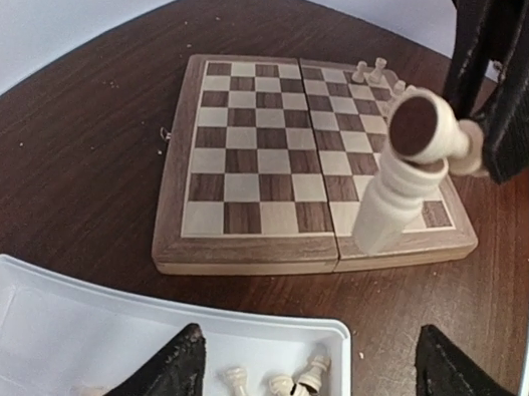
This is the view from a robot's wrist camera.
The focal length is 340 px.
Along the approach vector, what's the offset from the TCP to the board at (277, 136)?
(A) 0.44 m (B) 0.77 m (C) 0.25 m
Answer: (C) 0.25 m
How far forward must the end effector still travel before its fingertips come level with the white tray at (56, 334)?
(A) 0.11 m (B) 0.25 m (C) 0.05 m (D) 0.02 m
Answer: (C) 0.05 m
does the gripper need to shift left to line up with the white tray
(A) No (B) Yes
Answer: (B) Yes
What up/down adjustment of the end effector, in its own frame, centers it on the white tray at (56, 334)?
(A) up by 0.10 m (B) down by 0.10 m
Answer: (B) down by 0.10 m
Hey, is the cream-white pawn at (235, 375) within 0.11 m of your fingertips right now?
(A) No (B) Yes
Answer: (A) No
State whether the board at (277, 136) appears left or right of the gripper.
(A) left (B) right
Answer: (A) left
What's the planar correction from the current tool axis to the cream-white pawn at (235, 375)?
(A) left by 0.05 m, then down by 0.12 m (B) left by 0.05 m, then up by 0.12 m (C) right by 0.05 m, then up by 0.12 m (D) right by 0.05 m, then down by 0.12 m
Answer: (A) left by 0.05 m, then down by 0.12 m
